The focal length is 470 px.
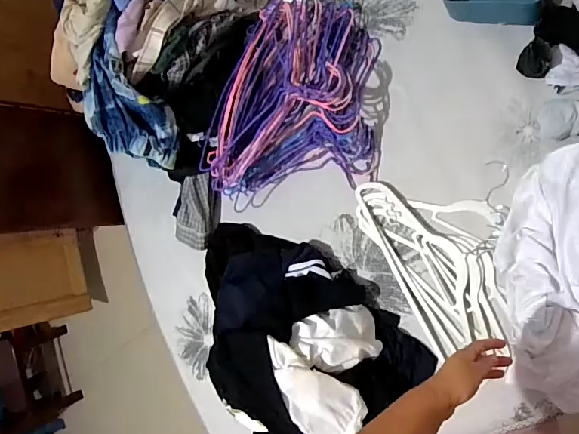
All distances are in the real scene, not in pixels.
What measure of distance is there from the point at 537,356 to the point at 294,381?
42.1cm

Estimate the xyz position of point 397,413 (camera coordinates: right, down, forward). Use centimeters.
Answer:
(10.4, 20.5, 44.5)

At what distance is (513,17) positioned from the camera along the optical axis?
704 millimetres

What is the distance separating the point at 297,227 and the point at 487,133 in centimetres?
41.0

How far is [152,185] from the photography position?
3.783 feet

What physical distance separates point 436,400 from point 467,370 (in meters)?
0.068

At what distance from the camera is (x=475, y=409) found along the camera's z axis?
0.736 m

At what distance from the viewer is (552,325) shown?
66.0 cm

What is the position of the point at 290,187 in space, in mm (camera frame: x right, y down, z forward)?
(1, -60, 960)

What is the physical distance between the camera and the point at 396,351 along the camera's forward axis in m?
0.820

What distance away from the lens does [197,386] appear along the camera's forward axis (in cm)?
112.1

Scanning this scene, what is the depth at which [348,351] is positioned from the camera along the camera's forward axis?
2.587 ft

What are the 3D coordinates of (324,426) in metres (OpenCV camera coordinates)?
(0.044, 0.369, 0.779)

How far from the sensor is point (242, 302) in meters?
0.911

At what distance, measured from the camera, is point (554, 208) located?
2.195 ft
